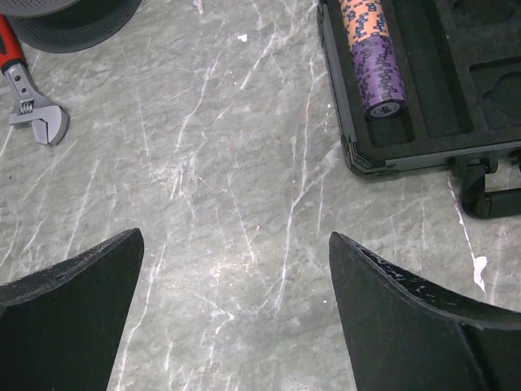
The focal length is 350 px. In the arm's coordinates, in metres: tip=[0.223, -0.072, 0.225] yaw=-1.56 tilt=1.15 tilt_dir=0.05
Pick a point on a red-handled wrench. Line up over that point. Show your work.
Red-handled wrench: at (37, 112)
Going straight down, the gripper lands at: (260, 270)
Offset right in the image: about -0.265 m
Offset up in the image: about 0.182 m
Image right, in the arm's axes = (cos(yaw), sin(yaw)) = (cos(-1.56), sin(-1.56)) = (0.011, -1.000)
Image up, in the arm's axes = (-sin(yaw), cos(yaw)) = (1.000, 0.011)
Move = offset right * image right + offset up * image up = -0.265 * (0.011, -1.000) + 0.182 * (1.000, 0.011) = (0.179, 0.267) m
Goal = tip + move = (0.223, -0.072) + (0.179, 0.267) = (0.402, 0.195) m
Length of the move = sqrt(0.179^2 + 0.267^2) = 0.321 m
Lined up before the move (within 0.02 m)? 0.321 >= 0.02, so no
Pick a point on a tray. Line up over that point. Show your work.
Tray: at (495, 57)
Going straight down, the gripper lands at: (260, 270)
Offset right in the image: about 0.224 m
Offset up in the image: about 0.194 m
Image right, in the arm's axes = (cos(yaw), sin(yaw)) = (cos(-1.56), sin(-1.56)) = (0.011, -1.000)
Image up, in the arm's axes = (-sin(yaw), cos(yaw)) = (1.000, 0.011)
Move = offset right * image right + offset up * image up = 0.224 * (0.011, -1.000) + 0.194 * (1.000, 0.011) = (0.196, -0.222) m
Goal = tip + move = (0.223, -0.072) + (0.196, -0.222) = (0.419, -0.294) m
Length of the move = sqrt(0.196^2 + (-0.222)^2) = 0.296 m
Lined up before the move (within 0.02 m)? 0.296 >= 0.02, so no
